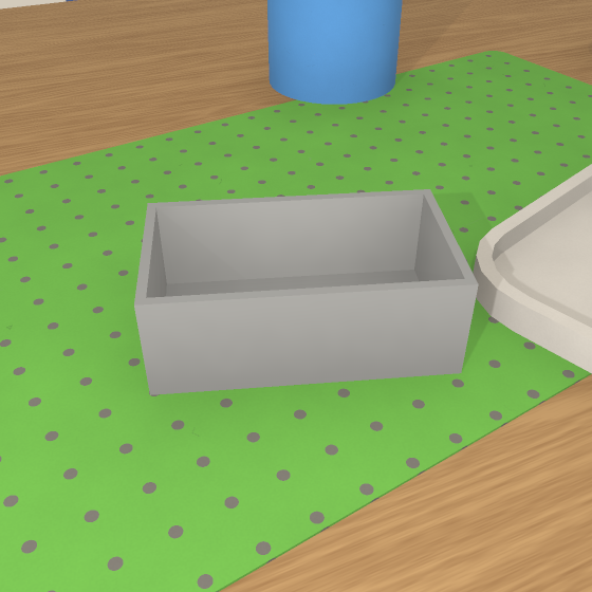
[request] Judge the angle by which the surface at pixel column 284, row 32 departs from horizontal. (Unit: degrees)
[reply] 90°
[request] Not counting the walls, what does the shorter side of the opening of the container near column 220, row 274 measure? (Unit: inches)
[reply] 2.1in
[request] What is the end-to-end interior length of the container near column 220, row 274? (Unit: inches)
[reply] 3.9in
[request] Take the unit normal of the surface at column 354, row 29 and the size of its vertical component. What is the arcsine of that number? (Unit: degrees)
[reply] 0°
